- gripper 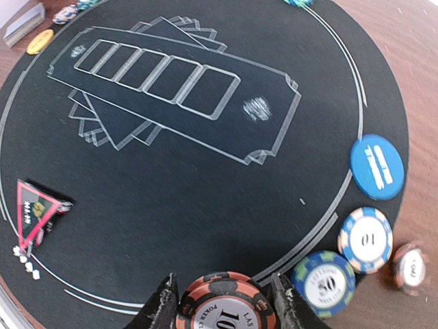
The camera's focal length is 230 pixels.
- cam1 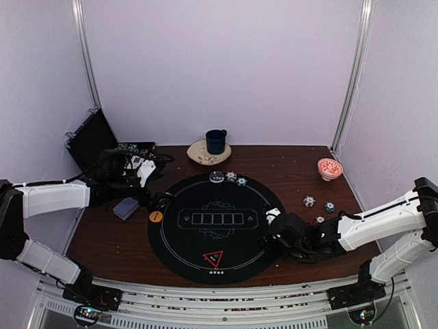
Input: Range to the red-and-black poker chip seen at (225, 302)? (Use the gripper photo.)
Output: About 7.9 cm from the camera.
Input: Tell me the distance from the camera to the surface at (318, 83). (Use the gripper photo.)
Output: Depth: 17.5 cm.
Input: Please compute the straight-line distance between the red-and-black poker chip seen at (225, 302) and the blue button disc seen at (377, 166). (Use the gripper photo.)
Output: Close to 13.8 cm.
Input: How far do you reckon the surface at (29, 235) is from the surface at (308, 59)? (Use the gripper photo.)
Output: Roughly 27.9 cm.
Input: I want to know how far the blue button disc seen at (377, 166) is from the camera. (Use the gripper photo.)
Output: 14.3 cm from the camera.
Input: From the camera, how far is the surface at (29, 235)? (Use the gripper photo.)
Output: Roughly 13.3 cm.
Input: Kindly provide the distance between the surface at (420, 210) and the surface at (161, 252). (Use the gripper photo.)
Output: Estimated: 19.6 cm.
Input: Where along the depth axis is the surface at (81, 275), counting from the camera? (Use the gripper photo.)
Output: 13.2 cm, roughly.
